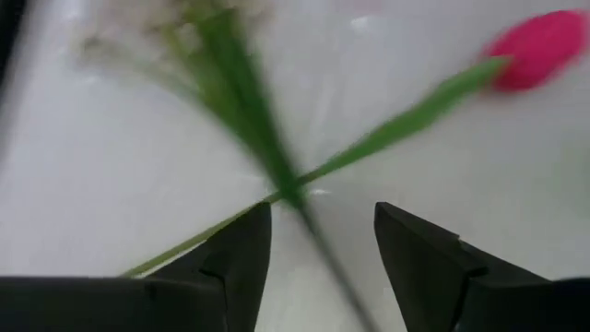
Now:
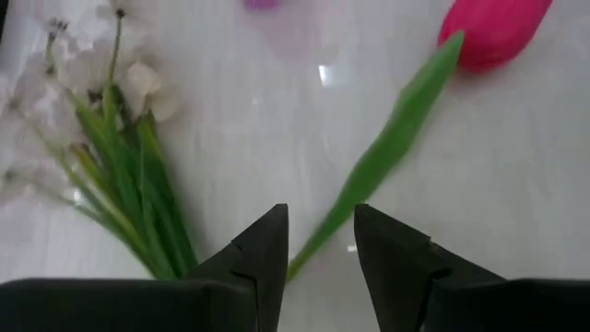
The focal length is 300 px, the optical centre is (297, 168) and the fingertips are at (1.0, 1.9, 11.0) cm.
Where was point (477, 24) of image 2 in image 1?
[518, 54]
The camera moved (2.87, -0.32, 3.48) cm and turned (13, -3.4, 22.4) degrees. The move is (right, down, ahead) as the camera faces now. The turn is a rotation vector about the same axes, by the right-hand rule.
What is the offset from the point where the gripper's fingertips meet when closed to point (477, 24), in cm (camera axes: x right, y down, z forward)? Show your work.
Match in image 1: (518, 54)
Lens distortion: small
With the camera's turn undone = (518, 54) rotated by (-13, 3.4, -22.4) degrees = (480, 49)
Disparity in y = 49 - 24 = 25 px
Pixels from centre = 49 - 168 = -119 px
Depth = (focal length · move down - pixels from centre · move ahead) / disparity = (300 · (-0.32) - (-119) · 3.48) / 25 = (-96 - (-414.12)) / 25 = 318.12 / 25 = 12.7 cm
Right of the camera = (x - centre x) · depth / focal length = (477 - 297) · 12.7 / 300 = 7.6 cm
Down from the camera = (y - centre y) · depth / focal length = (24 - 168) · 12.7 / 300 = -6.1 cm
From the fingertips = (right, down, depth) - fingertips = (7.6, -6.1, 12.7) - (1.0, 1.9, 11.0) = (6.6, -8.0, 1.7) cm
Is that point where the fingertips would close? no
